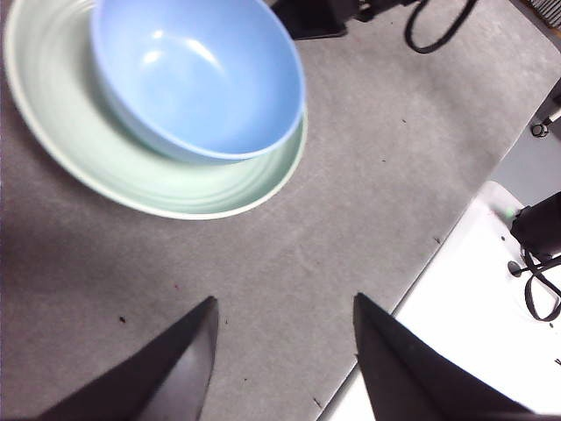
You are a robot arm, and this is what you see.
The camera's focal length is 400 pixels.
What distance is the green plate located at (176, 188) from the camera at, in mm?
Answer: About 319 mm
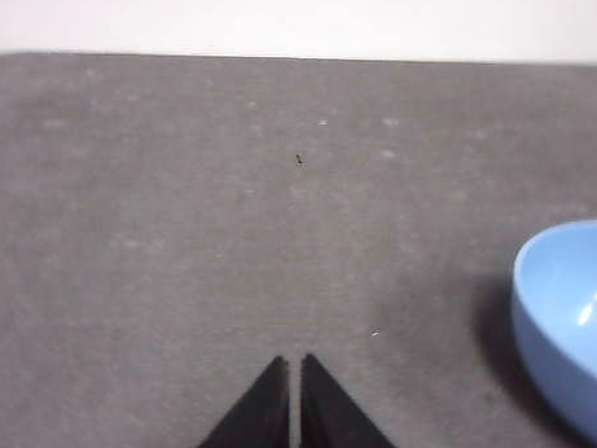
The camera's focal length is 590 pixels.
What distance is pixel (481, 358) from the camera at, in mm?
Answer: About 296 mm
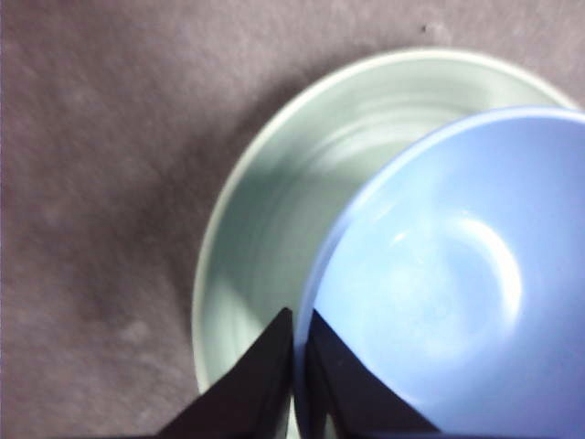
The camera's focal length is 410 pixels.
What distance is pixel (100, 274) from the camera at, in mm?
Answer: About 153 mm
